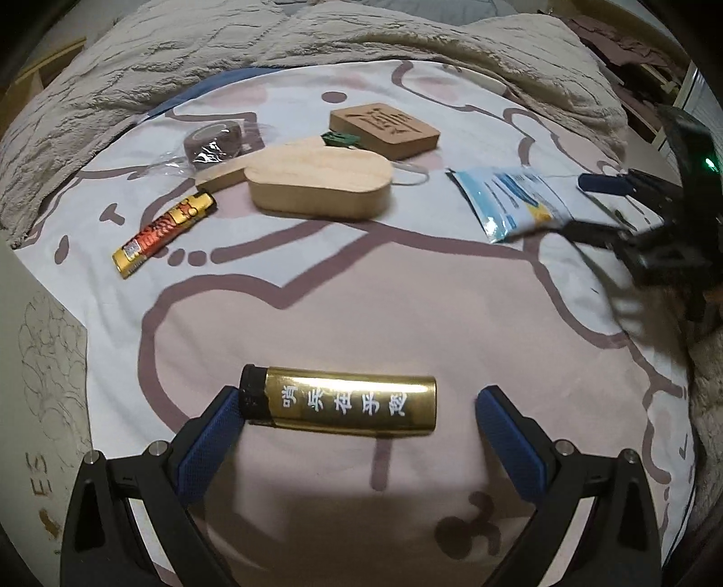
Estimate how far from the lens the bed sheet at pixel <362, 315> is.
129 mm
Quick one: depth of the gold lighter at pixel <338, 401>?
103 mm
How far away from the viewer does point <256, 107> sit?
207 mm
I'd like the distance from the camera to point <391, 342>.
124 mm
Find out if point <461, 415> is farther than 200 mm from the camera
no
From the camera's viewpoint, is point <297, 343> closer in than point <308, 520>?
no
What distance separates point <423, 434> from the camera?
106 mm
